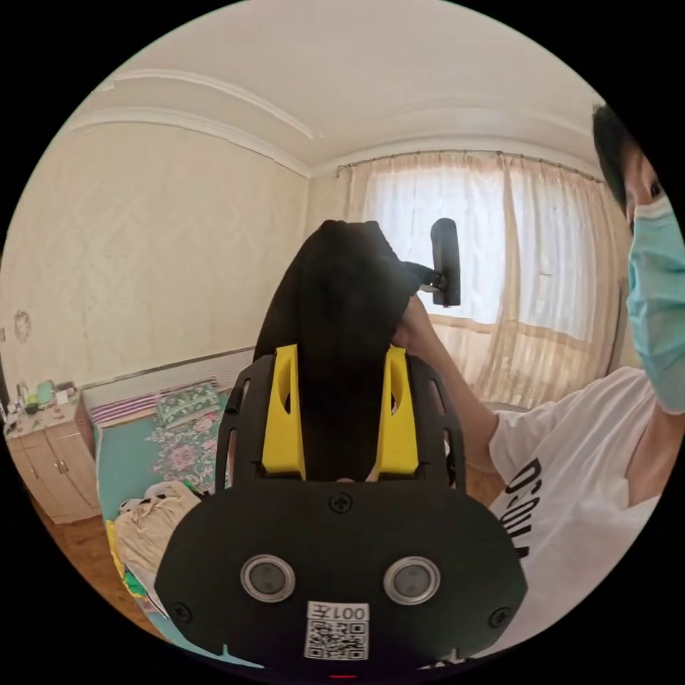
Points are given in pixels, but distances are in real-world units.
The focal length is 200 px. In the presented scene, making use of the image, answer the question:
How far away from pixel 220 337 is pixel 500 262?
162.02 inches

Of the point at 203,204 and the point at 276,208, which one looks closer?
the point at 203,204

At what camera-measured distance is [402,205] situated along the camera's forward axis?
2.503m

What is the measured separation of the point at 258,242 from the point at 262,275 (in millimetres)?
554

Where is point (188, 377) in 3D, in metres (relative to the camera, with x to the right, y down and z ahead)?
(-2.162, 0.393, 2.233)

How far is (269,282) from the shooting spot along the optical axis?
3.154m

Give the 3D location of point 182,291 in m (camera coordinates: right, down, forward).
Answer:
(-2.177, -0.771, 2.079)

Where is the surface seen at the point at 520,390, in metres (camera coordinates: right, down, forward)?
(2.319, 0.547, 2.002)

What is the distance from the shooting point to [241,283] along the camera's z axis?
9.072 feet

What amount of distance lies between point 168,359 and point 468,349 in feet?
13.400

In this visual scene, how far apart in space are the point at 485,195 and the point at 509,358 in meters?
2.304

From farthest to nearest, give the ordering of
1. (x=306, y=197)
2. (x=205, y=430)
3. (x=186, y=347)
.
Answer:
(x=306, y=197) → (x=186, y=347) → (x=205, y=430)

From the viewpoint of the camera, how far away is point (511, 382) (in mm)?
2070

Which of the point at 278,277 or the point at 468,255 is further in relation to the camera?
the point at 278,277

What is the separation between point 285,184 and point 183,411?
12.857 feet

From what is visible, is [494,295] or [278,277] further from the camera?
[278,277]

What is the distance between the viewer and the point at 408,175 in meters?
2.343

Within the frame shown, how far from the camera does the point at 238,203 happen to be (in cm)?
232.7

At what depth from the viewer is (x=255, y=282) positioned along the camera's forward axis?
295.2cm

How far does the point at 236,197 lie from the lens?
2.267 m

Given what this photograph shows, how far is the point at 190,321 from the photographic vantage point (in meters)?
2.273

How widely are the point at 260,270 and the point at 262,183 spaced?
156.0 cm

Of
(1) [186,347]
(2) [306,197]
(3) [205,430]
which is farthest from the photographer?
(2) [306,197]
